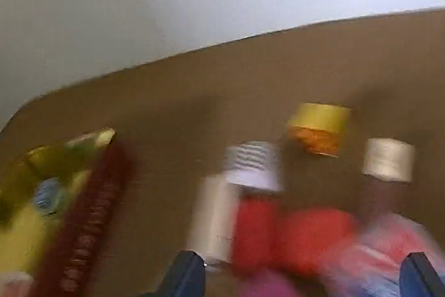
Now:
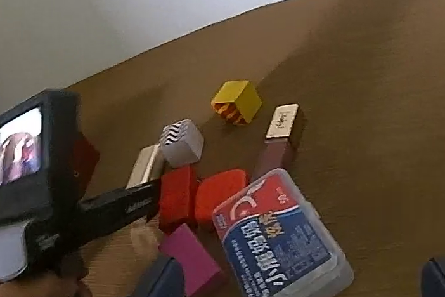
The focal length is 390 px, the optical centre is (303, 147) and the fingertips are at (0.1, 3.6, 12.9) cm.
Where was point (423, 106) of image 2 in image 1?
out of view
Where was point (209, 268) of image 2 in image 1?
out of view
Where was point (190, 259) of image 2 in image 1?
out of view
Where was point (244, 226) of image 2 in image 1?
[363, 280]
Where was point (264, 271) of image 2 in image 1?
out of view
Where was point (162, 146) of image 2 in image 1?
[235, 170]
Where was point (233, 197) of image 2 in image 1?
[340, 243]
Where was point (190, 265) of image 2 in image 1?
out of view
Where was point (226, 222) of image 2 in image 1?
[336, 272]
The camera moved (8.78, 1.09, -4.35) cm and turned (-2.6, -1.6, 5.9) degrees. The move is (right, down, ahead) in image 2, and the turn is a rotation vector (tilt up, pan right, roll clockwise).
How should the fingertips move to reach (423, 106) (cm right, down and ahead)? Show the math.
Same point in image 1: out of view, so can't triangulate
Depth ≈ 30.6 cm
Right of the camera ≈ 9.8 cm
Down from the camera ≈ -3.4 cm
Offset = (right, down, depth) - fingertips = (9.8, -3.4, 30.6) - (0.1, 3.6, 12.9) = (9.7, -7.0, 17.7) cm
Between the fingers? no
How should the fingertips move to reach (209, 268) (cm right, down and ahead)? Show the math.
Same point in image 1: out of view, so can't triangulate
Depth ≈ 25.6 cm
Right of the camera ≈ -6.5 cm
Down from the camera ≈ 8.4 cm
Offset = (right, down, depth) - fingertips = (-6.5, 8.4, 25.6) - (0.1, 3.6, 12.9) = (-6.6, 4.8, 12.7) cm
Between the fingers? no
